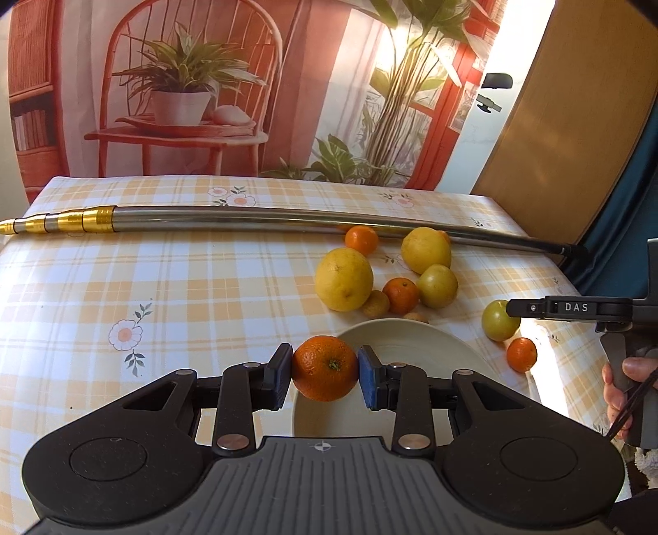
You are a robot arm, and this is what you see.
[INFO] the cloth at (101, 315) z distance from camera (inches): 8.6
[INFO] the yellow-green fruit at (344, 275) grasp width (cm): 5.1
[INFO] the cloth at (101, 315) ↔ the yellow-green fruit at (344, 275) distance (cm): 21.9
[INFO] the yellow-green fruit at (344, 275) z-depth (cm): 25.9
